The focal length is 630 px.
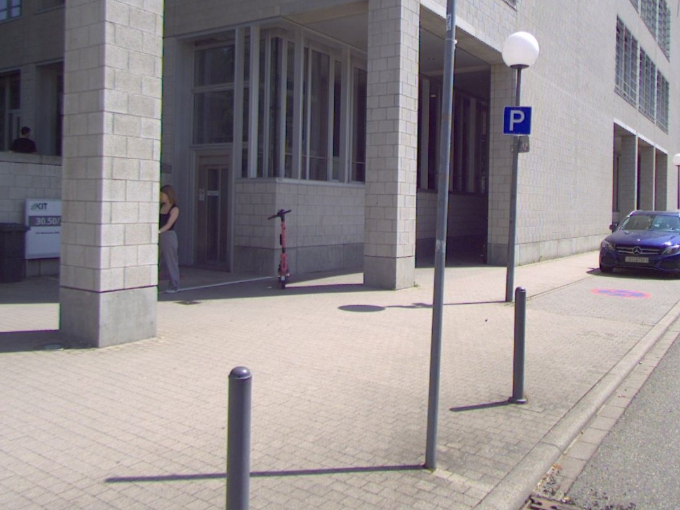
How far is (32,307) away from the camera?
7.74 meters

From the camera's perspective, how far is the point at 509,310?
28.3 ft

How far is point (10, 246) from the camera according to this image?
33.6 ft

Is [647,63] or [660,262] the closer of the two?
[660,262]

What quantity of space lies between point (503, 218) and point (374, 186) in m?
5.56

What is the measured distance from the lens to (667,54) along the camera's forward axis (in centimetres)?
3435

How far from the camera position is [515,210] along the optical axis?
14.8 meters

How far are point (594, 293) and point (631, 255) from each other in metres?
3.79

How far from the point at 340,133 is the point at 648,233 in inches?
284

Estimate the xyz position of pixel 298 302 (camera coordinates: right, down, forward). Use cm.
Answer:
(-55, 61, 863)

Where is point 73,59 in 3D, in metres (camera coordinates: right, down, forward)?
(-2.54, -1.80, 6.00)

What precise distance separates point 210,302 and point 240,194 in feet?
12.7

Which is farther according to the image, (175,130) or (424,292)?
(175,130)

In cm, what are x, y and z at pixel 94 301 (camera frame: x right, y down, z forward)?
(-226, 41, 596)

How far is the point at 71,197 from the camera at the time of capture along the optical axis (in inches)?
240

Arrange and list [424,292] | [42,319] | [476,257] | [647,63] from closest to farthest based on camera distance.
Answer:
[42,319] → [424,292] → [476,257] → [647,63]

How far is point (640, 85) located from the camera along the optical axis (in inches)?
1097

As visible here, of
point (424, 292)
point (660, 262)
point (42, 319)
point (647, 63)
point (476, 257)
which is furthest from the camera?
point (647, 63)

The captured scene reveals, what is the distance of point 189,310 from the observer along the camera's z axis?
25.8 ft

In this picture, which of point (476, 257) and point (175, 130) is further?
point (476, 257)

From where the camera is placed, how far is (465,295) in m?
9.84

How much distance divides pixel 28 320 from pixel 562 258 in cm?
1418

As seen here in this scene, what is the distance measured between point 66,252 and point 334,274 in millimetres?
6313
